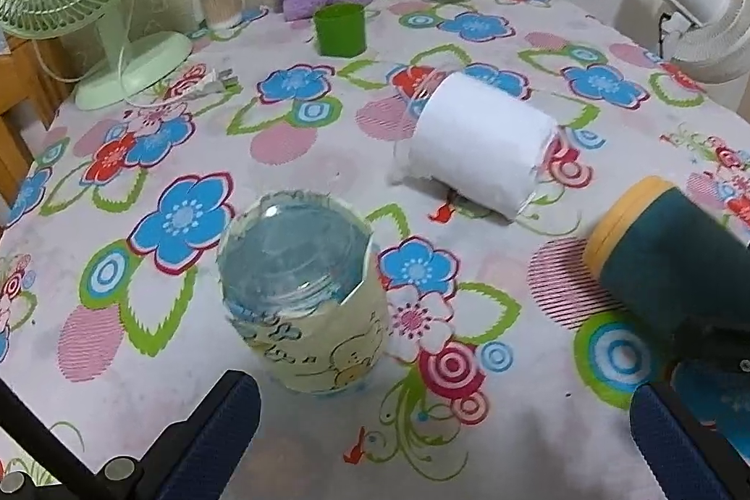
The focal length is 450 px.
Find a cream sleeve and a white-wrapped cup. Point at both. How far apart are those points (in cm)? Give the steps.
Cream sleeve: at (304, 294), depth ≈ 14.4 cm
White-wrapped cup: at (481, 146), depth ≈ 22.7 cm
Difference in the image plane ≈ 9.6 cm
Depth difference = 22.7 − 14.4 = 8.3 cm
Straight-line distance = √(difference in the image plane² + depth difference²) = √(9.6² + 8.3²) = 12.7 cm
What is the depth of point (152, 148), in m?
0.32
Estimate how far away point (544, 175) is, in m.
0.29
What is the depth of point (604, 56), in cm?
42.3
